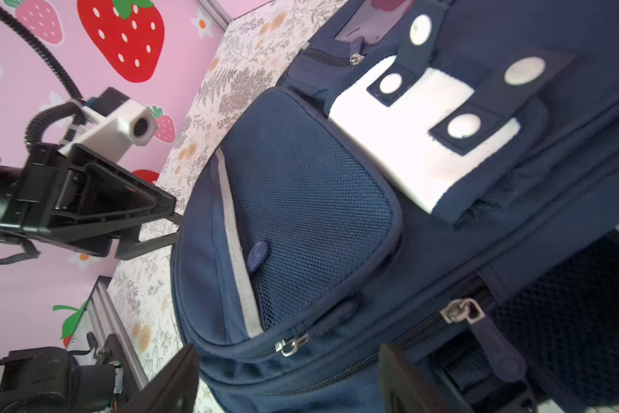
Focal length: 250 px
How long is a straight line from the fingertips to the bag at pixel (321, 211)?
8.3 cm.
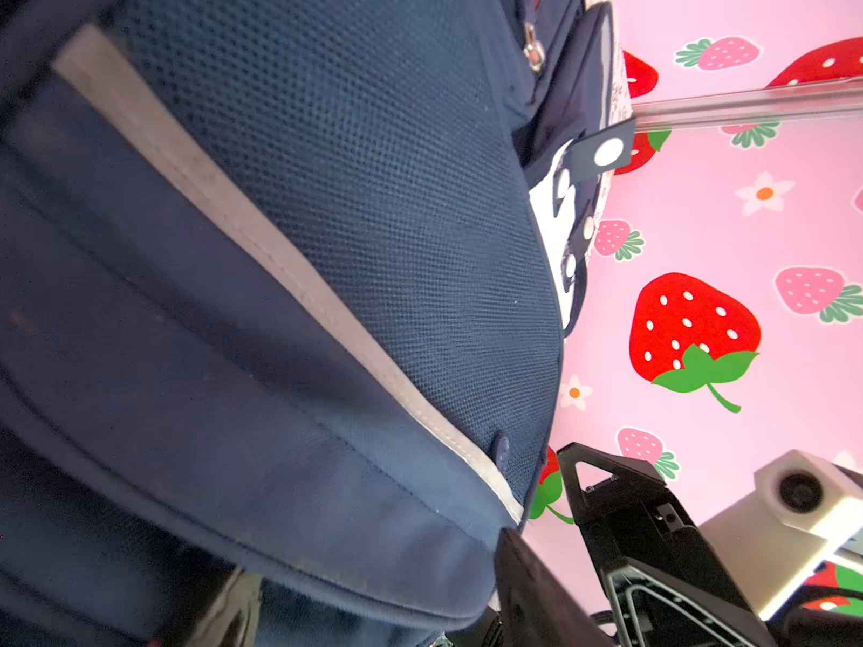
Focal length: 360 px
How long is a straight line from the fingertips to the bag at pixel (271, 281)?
6.9 cm.
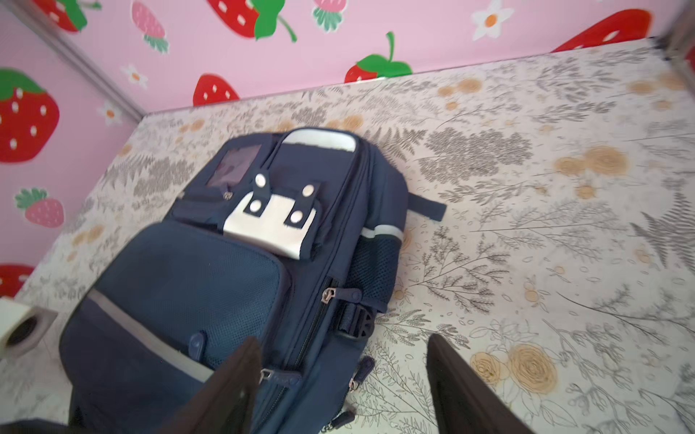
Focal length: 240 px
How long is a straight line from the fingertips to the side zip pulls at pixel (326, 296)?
13.6 cm.
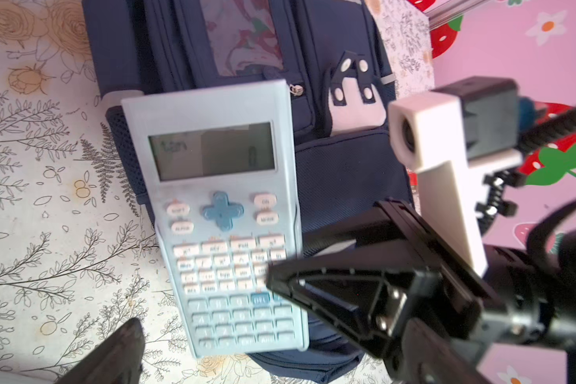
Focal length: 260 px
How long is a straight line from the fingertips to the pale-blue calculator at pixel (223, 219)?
6.2 cm.
